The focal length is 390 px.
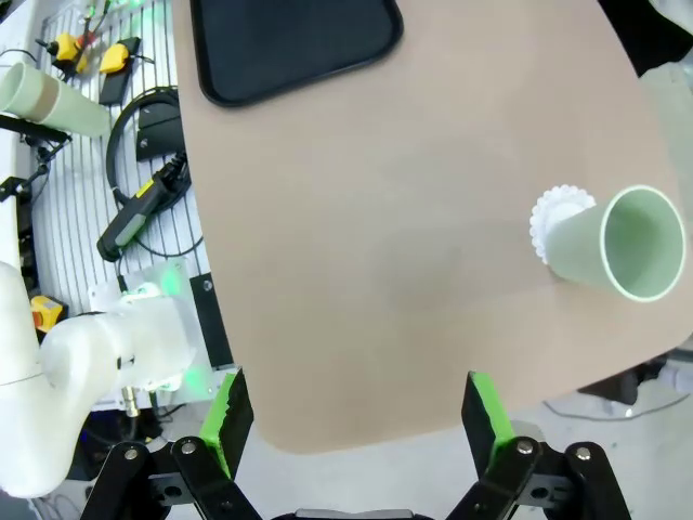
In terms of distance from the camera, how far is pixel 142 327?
49.6cm

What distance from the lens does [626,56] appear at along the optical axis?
0.367 metres

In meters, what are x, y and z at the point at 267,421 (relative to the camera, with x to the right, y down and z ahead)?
(-0.099, 0.181, 0.445)

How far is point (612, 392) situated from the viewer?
1.004 m

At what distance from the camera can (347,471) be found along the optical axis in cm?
142.7

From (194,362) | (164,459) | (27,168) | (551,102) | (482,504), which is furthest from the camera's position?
(27,168)

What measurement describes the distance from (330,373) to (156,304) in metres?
0.310

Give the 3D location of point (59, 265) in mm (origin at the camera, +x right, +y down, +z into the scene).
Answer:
(-606, -14, 659)

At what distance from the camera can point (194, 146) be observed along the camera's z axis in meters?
0.451

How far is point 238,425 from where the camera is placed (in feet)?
0.401

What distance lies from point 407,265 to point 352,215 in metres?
0.082

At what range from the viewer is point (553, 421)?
4.323 ft

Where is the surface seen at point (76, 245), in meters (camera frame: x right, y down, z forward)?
(-0.547, -0.055, 0.650)

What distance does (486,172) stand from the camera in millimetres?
403

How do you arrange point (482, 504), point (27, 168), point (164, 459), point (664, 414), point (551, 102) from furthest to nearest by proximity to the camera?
point (664, 414) > point (27, 168) > point (551, 102) > point (164, 459) > point (482, 504)

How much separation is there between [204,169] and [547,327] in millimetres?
446

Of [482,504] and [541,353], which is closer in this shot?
[482,504]

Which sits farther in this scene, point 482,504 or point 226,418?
point 226,418

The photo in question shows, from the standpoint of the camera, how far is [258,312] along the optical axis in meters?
0.442

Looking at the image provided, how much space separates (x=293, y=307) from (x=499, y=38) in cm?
40.9

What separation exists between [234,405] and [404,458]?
145.9 cm

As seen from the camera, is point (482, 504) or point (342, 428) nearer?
point (482, 504)

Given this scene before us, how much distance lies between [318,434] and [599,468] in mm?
400
